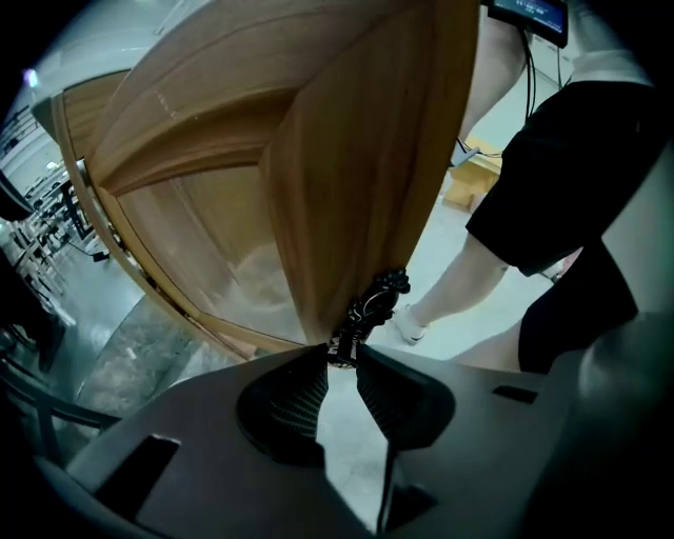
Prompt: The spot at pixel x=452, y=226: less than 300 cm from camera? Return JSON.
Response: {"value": true}

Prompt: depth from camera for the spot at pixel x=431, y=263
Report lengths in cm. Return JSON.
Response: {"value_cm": 99.2}

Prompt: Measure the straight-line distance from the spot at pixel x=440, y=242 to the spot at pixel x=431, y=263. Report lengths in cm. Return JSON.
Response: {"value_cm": 32.6}

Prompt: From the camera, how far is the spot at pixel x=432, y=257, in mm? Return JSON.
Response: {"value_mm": 1035}

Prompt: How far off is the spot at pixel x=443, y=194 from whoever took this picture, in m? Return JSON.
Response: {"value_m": 1.503}

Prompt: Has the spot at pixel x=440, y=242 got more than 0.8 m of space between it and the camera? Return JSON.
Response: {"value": true}

